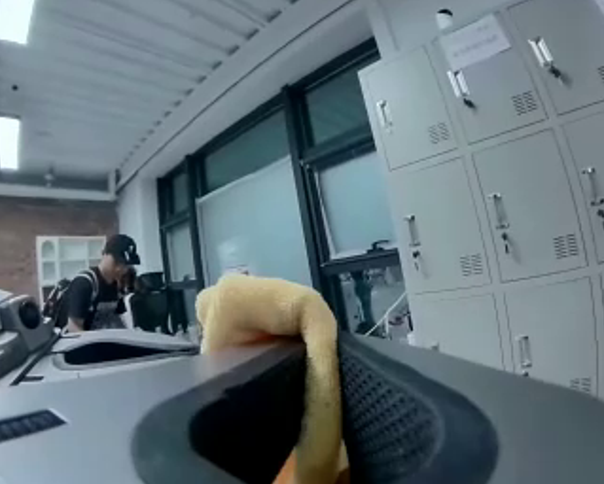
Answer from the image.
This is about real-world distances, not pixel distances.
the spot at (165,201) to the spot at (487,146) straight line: 425 centimetres.
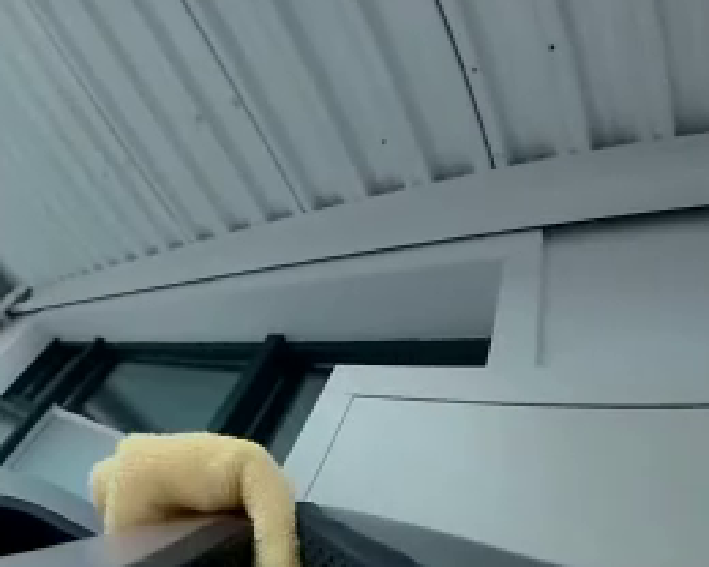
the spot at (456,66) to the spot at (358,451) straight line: 115 centimetres.
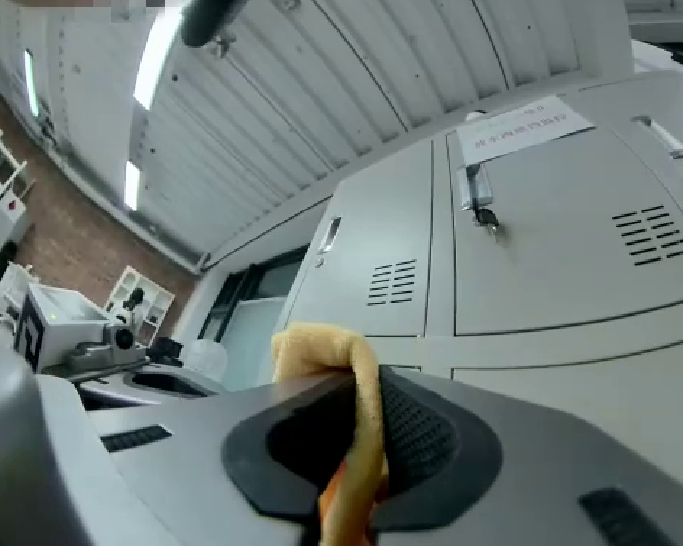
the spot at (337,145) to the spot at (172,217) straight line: 347 centimetres.
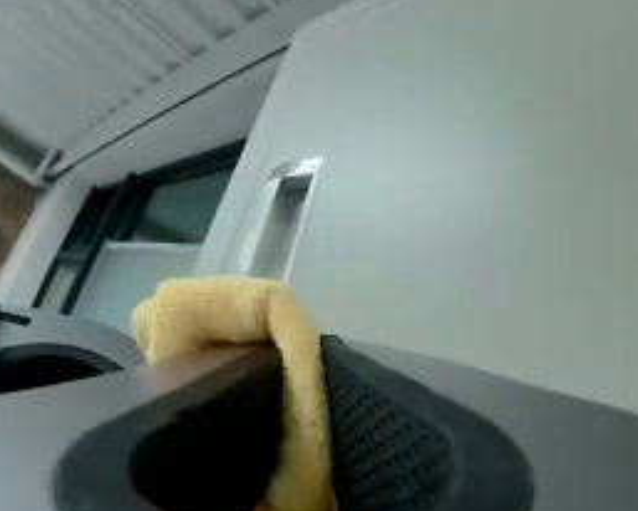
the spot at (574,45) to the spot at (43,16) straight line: 273 centimetres.
